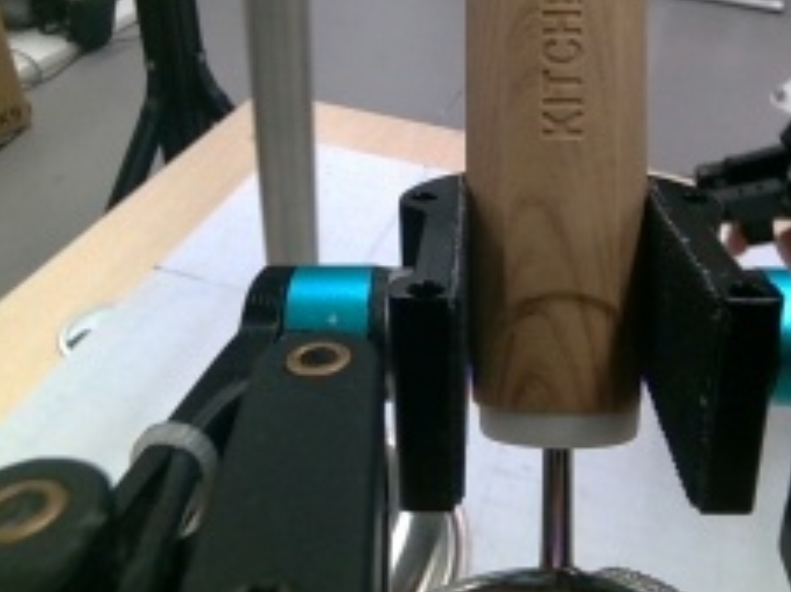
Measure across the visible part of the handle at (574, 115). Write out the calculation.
Real size ~ 2.2 cm
Edge pixels: (467, 115), (642, 115)
Apparent size = 642 - 467 = 175 px
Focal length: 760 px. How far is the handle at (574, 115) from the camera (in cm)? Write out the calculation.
Distance from the camera = focal length * real size / apparent size = 760 * 2.2 / 175 = 9.6 cm
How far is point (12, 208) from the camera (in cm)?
157.3
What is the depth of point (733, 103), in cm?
233.2
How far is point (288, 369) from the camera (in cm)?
6.8
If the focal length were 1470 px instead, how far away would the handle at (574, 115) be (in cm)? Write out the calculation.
Distance from the camera = focal length * real size / apparent size = 1470 * 2.2 / 175 = 18.5 cm
